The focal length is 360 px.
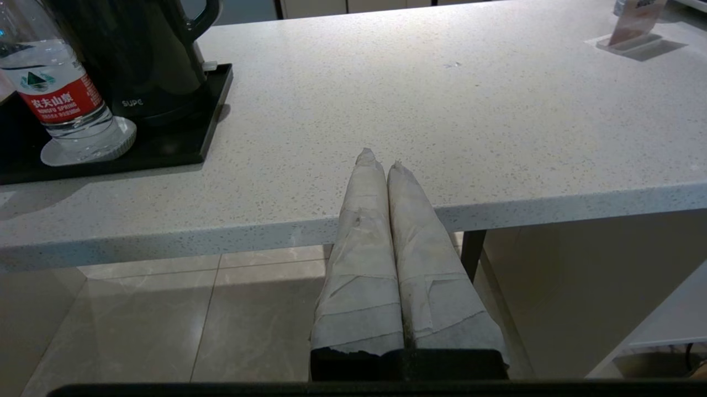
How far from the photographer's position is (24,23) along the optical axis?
313mm

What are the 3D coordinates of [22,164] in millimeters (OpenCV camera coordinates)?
(-382, -41, 403)

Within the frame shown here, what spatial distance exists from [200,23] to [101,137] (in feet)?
0.60

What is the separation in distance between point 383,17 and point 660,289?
25.69 inches

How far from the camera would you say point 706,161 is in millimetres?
343

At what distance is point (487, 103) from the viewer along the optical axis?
17.38 inches

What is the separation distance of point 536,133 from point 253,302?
1.13m

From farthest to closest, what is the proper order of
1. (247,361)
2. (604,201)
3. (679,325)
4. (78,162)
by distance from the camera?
(247,361), (679,325), (78,162), (604,201)

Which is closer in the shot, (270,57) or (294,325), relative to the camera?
(270,57)

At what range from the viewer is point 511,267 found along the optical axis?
1.08 metres

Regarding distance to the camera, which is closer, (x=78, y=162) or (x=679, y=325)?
(x=78, y=162)

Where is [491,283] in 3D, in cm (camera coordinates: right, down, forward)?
(48.3, 29.4, 124.7)

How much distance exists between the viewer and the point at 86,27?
0.37 m

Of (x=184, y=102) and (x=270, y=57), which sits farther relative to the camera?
(x=270, y=57)

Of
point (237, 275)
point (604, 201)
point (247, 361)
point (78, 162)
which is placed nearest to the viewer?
point (604, 201)

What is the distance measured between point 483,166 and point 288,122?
24.0 centimetres

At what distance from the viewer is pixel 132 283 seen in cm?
134.4

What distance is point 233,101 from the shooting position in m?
0.50

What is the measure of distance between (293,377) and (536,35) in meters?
1.07

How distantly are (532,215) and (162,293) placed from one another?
4.454ft

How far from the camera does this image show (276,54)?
605 mm

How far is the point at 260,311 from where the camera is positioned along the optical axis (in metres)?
1.24

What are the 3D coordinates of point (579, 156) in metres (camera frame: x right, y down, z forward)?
(0.230, -0.045, 0.359)
